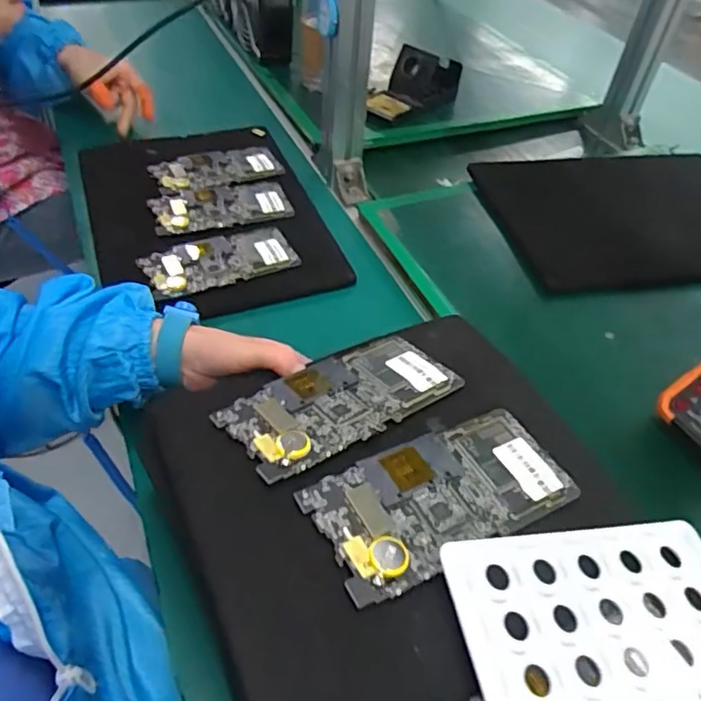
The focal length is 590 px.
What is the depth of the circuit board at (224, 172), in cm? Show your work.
Edges: (153, 178), (277, 159)
Real size ≈ 15.8 cm
Size in the image = √((277 − 153)² + (178 − 159)²) = 125 px
Depth = focal length × real size ÷ size in the image = 590 × 15.8 ÷ 125 = 74.6 cm
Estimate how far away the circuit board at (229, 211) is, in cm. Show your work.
Edges: (154, 217), (287, 198)
Real size ≈ 15.7 cm
Size in the image = √((287 − 154)² + (217 − 198)²) = 134 px
Depth = focal length × real size ÷ size in the image = 590 × 15.7 ÷ 134 = 69.1 cm
